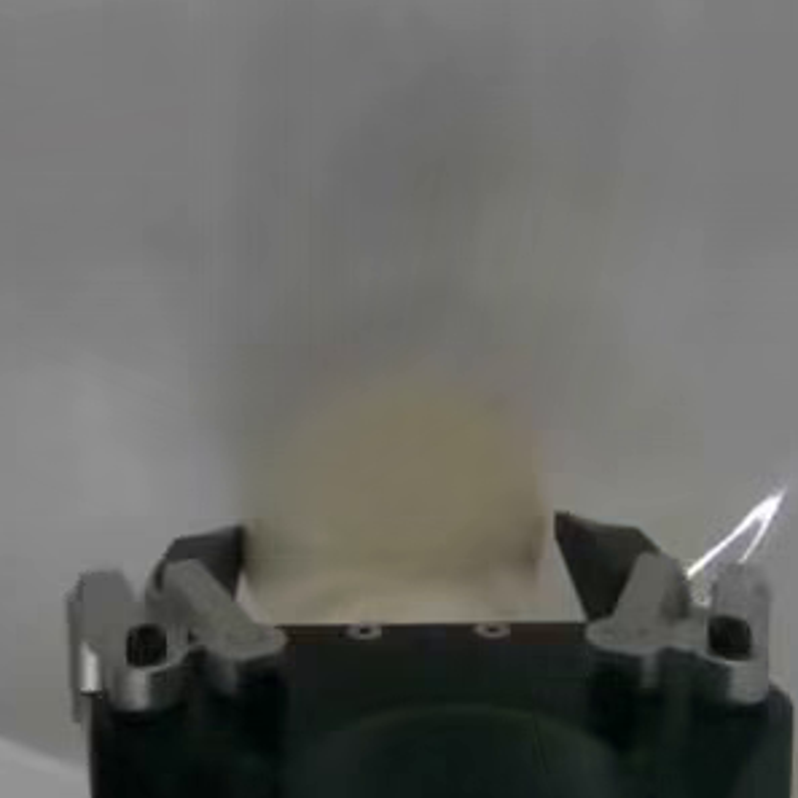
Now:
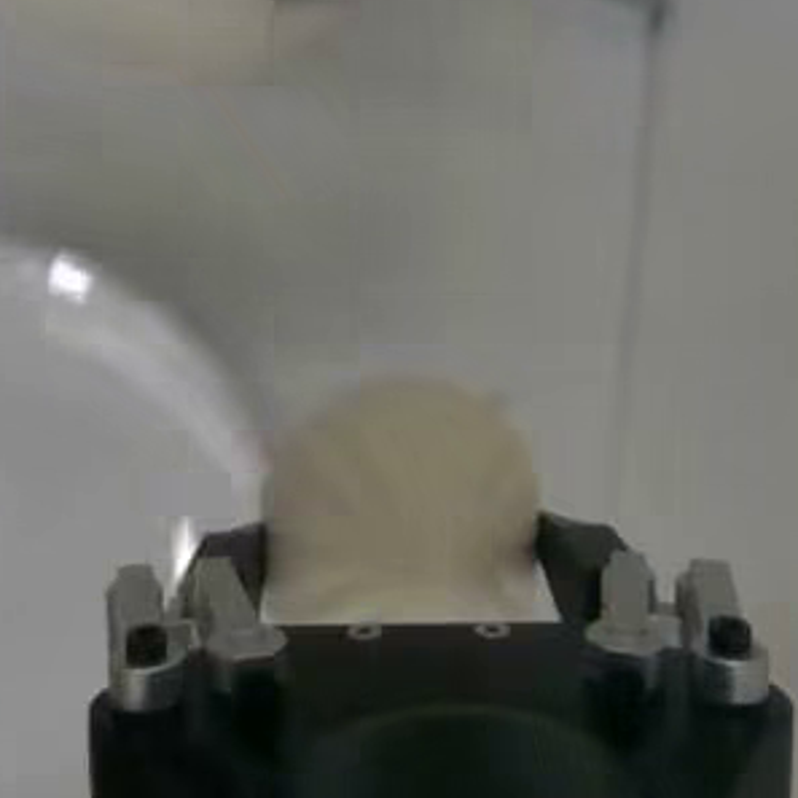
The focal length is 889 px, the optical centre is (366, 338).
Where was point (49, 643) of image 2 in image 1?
[514, 292]
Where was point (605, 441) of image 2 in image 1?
out of view
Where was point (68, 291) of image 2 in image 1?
out of view
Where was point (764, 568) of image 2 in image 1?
out of view
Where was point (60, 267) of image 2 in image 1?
out of view
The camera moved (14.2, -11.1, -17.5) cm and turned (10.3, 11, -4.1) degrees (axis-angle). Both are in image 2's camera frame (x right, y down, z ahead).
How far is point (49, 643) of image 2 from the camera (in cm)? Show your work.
Match in image 1: (514, 292)
Lens distortion: small
Corrected for the turn = (514, 292) rotated by (-10.3, -11, 4.1) degrees = (339, 457)
Parallax in x = 339 - 49 = 290 px
Pixels from centre = 339 - 366 = -27 px
Depth = (focal length × move right - pixels from centre × move ahead) / parallax = (889 × 14.2 - (-27) × (-17.5)) / 290 = (12623.8 - 472.5) / 290 = 12151.3 / 290 = 41.9 cm
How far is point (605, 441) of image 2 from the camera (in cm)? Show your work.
Match in image 1: out of view, so can't triangulate
Depth ≈ 54.7 cm
